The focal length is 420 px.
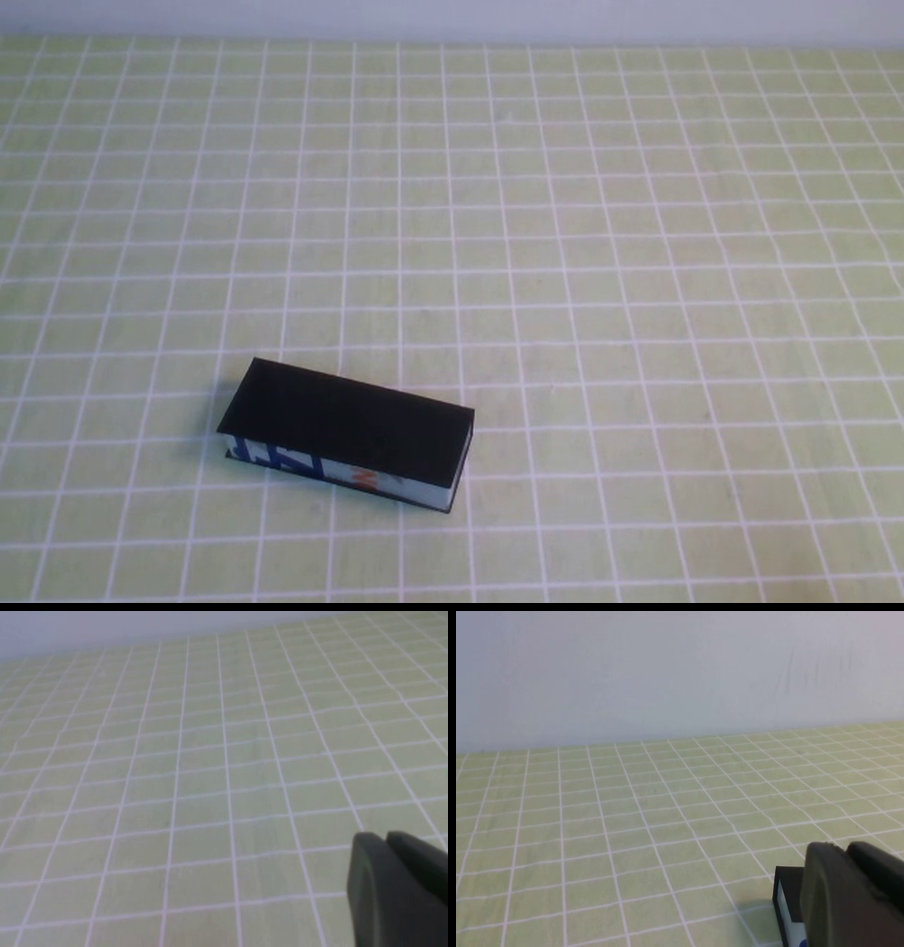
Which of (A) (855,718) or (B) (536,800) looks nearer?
(B) (536,800)

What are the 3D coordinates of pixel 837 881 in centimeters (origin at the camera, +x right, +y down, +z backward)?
(3.3, 2.0, -8.9)

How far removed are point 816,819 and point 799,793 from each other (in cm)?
7.3

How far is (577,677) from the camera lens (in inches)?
26.60

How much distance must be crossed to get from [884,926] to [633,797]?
0.50 m

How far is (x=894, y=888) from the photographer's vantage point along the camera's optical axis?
0.283 feet

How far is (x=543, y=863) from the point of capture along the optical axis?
43.0 centimetres

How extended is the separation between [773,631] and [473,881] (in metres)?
0.60

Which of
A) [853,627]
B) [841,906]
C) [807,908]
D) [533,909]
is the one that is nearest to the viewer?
[841,906]

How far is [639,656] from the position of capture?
2.246 ft

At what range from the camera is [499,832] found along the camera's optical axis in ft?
1.58

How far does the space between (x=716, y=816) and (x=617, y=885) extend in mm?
166

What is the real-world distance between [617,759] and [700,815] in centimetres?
22.2

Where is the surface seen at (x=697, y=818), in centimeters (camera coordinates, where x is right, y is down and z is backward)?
(2.5, 4.1, -50.8)

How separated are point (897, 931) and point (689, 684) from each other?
69.1cm

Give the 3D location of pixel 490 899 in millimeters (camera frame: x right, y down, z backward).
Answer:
(-167, 103, -381)

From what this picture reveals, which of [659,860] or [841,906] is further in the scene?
[659,860]

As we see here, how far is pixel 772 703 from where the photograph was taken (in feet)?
2.61

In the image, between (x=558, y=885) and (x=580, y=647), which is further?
(x=580, y=647)

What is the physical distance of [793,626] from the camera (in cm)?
73.2

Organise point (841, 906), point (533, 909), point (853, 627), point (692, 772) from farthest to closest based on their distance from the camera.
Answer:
point (853, 627) > point (692, 772) > point (533, 909) > point (841, 906)

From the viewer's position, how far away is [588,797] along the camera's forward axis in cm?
55.8

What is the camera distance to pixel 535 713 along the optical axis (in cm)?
68.6
